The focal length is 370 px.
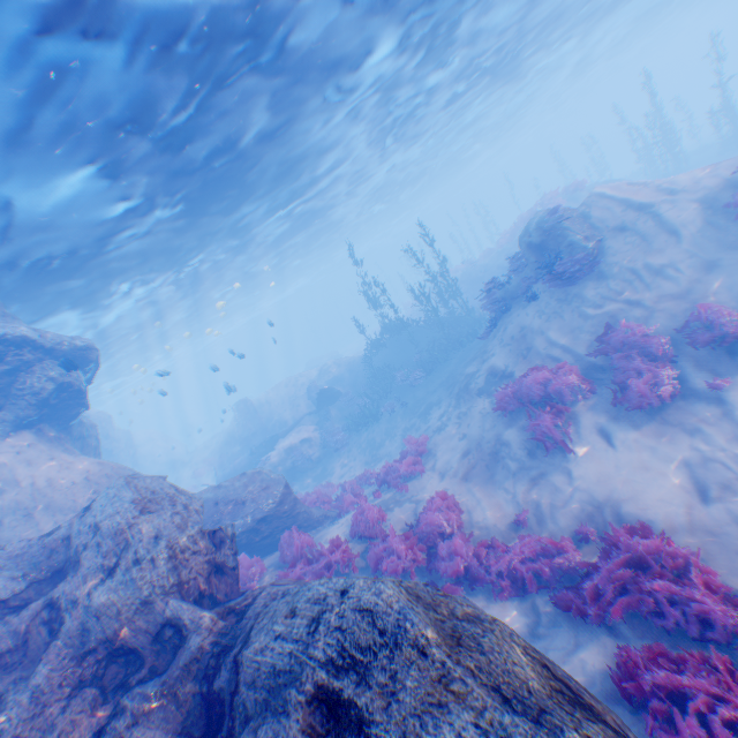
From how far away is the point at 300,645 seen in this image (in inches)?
141

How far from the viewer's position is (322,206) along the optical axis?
27.7 metres

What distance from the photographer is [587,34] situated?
26938 mm

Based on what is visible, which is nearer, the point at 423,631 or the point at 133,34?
the point at 423,631

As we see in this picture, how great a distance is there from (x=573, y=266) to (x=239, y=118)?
11957mm

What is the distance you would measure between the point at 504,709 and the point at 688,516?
257 inches

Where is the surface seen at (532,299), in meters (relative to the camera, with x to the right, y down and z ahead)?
(5.93, -2.54, 13.42)

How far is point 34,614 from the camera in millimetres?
6152

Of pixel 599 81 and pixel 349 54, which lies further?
pixel 599 81

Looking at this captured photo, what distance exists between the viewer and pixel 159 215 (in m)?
14.7

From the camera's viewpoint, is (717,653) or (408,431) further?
(408,431)

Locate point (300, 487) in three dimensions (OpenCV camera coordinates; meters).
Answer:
(-3.99, 6.87, 21.44)

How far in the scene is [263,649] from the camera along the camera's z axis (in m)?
3.88

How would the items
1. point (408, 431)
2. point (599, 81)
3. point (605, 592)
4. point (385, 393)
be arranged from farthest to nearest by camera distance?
1. point (599, 81)
2. point (385, 393)
3. point (408, 431)
4. point (605, 592)

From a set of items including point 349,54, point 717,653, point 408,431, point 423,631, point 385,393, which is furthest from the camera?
point 385,393

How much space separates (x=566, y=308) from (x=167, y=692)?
13.3 metres

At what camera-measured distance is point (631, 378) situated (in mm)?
9039

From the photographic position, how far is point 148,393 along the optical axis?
63.6m

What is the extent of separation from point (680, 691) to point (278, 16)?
14522 millimetres

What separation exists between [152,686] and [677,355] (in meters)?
12.3

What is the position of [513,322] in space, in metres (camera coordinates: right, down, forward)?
(5.45, -1.76, 13.91)

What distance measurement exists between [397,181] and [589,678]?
37.2 m

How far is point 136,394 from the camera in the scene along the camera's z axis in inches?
2475
